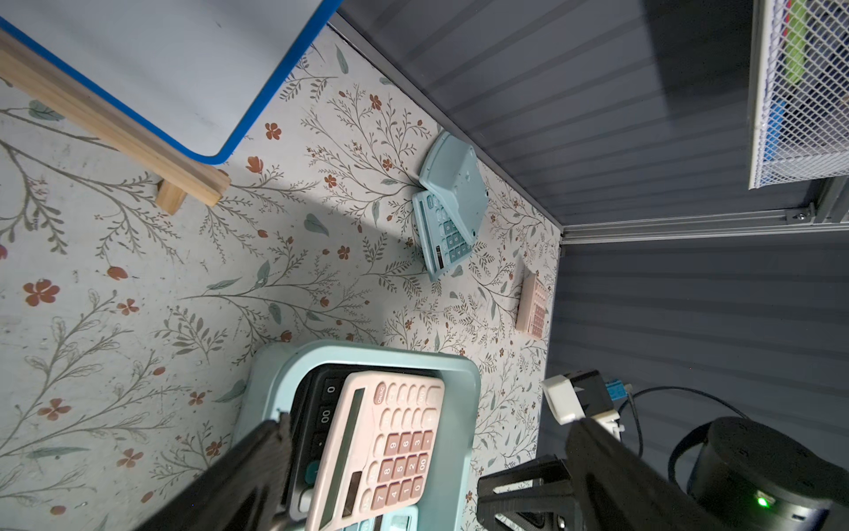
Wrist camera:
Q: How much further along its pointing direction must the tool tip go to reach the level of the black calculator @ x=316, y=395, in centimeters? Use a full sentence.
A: Looking down the gripper's axis, the fingertips are behind the black calculator @ x=316, y=395 by 11.6 centimeters.
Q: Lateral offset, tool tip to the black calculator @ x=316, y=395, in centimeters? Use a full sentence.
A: The horizontal offset in the image from the tool tip to the black calculator @ x=316, y=395 is 9.0 centimeters to the left.
